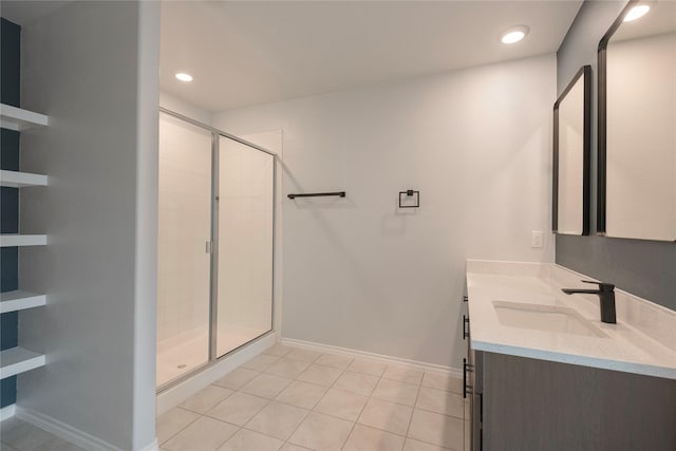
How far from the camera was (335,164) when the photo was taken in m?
2.75

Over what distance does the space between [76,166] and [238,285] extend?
5.30 ft

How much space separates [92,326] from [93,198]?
2.15ft

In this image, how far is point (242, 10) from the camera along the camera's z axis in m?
1.72

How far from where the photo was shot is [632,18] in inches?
45.1

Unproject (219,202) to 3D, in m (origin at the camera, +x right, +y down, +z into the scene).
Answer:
(-0.99, -0.19, 2.52)

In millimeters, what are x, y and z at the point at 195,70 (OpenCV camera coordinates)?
(-1125, -1229, 2391)

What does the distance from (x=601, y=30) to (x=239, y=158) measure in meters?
2.56

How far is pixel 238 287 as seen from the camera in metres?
2.88

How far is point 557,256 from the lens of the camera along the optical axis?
206 centimetres

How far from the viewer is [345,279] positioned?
2.71 metres

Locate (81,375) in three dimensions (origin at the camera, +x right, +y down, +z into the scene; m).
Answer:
(-1.33, 0.78, 1.57)

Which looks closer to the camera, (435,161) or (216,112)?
(435,161)

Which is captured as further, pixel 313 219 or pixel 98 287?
pixel 313 219

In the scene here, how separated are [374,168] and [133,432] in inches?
89.6

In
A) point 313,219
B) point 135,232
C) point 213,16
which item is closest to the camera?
point 135,232

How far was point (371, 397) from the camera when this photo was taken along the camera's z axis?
2066 mm

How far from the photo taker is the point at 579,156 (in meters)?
1.59

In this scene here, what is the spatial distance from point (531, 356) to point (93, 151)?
82.2 inches

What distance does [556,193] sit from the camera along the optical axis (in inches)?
78.6

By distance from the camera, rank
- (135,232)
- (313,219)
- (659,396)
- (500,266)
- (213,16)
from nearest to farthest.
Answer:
(659,396) < (135,232) < (213,16) < (500,266) < (313,219)

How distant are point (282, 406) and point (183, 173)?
213 cm
